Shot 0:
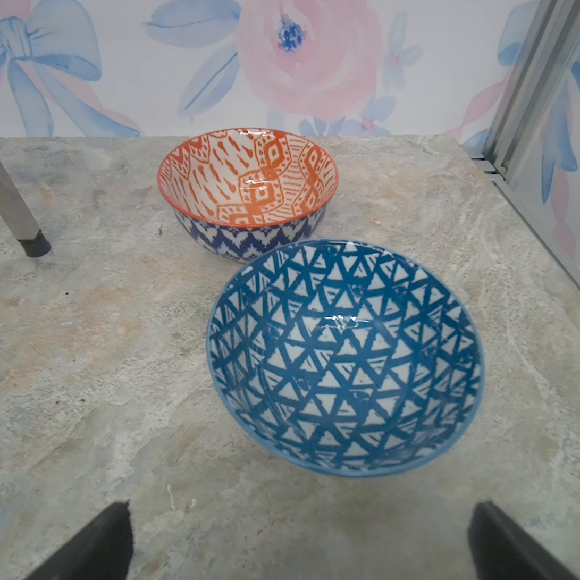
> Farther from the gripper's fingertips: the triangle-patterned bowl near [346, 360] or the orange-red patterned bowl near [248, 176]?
The orange-red patterned bowl.
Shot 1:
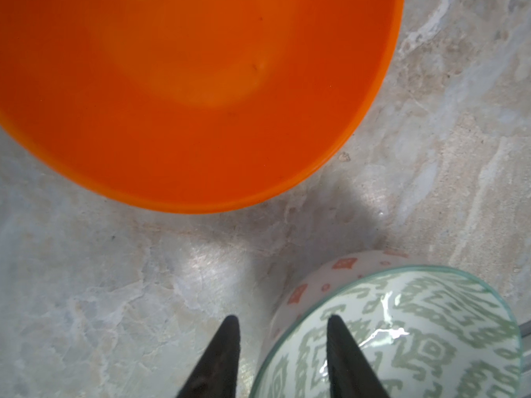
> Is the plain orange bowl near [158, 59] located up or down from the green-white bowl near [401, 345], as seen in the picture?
Up.
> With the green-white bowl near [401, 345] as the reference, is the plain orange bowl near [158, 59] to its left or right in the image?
Left.
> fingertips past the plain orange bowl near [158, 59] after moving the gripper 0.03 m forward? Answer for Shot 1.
Nope.
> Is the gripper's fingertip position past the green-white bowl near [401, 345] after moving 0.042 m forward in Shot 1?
Yep.
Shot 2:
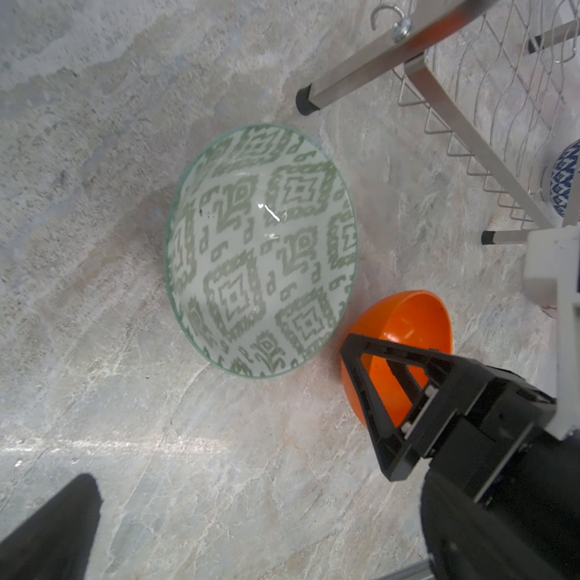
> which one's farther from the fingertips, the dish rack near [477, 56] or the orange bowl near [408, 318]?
The dish rack.
